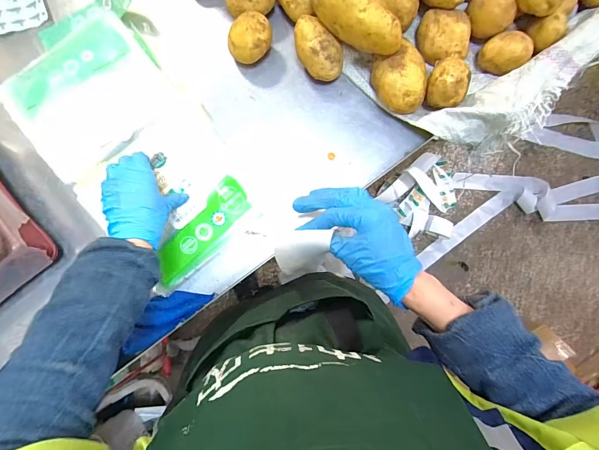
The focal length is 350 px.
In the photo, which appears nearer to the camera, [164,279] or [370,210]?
[370,210]

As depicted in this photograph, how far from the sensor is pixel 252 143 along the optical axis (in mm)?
545

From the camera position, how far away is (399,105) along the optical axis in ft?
1.64

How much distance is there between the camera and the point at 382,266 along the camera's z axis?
0.35m

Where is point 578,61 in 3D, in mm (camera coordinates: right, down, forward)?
(375, -220, 477)

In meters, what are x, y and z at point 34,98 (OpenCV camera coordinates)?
(-0.390, -0.186, 0.522)

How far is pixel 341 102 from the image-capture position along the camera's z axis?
1.788 feet

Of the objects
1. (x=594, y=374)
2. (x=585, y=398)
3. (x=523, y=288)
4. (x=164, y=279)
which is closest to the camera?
(x=585, y=398)

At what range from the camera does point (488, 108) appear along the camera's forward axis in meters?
0.49

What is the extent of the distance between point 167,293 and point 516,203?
1270 mm

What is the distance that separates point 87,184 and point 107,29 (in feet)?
0.79

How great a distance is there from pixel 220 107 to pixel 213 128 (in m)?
0.03

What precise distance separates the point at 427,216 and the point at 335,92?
88.1 centimetres

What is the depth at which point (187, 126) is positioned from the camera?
0.53 m

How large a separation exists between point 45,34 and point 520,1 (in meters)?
0.69

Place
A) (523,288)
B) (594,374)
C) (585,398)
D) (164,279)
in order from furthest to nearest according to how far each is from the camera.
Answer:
(523,288), (594,374), (164,279), (585,398)

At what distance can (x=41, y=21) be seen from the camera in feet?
1.78

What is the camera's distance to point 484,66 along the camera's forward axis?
1.724 feet

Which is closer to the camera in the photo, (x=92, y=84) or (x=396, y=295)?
(x=396, y=295)

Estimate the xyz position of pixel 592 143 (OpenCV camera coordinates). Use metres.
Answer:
(1.081, -0.301, 1.306)

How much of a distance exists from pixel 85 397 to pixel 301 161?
1.285ft

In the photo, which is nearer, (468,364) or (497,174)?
(468,364)

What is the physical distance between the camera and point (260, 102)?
549 millimetres
